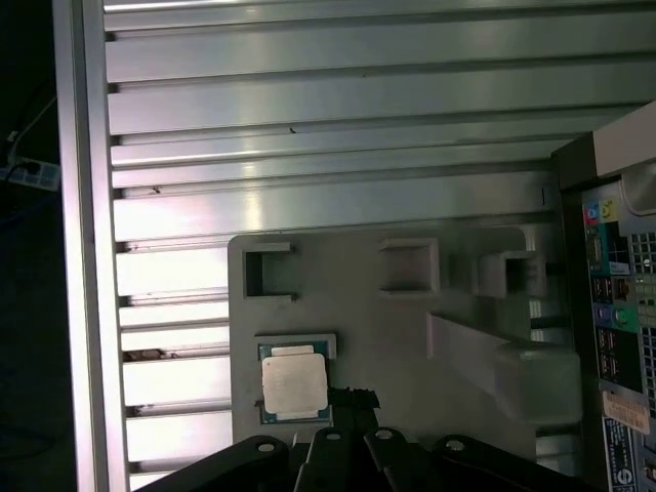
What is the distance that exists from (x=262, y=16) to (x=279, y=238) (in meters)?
0.170

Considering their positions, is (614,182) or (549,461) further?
(549,461)

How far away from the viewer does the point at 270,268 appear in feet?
0.959

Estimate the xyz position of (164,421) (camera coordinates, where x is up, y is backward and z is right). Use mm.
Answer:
(-123, -291, -117)

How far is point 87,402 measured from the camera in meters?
0.289

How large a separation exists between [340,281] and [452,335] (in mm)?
87

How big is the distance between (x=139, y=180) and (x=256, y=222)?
9.2 centimetres

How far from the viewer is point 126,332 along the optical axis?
0.294 meters

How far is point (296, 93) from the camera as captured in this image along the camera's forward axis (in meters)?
0.304

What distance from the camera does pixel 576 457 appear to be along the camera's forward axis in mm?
297

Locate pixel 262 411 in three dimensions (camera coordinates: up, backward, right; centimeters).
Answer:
(-10.9, -27.6, -4.3)

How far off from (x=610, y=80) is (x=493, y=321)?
0.206m

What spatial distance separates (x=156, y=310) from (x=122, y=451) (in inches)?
4.08

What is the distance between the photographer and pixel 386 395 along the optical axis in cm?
29.0

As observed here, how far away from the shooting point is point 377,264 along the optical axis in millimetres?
293

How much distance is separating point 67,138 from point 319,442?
0.980 feet

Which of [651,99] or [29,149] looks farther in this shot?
[29,149]

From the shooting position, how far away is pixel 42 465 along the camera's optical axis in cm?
108.9

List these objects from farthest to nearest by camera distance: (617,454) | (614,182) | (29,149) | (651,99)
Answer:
1. (29,149)
2. (651,99)
3. (617,454)
4. (614,182)

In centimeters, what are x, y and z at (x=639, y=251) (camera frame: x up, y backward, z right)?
(0.0, -24.0, 18.7)

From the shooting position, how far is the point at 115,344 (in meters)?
0.292

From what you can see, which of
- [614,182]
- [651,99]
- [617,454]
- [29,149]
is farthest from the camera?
[29,149]
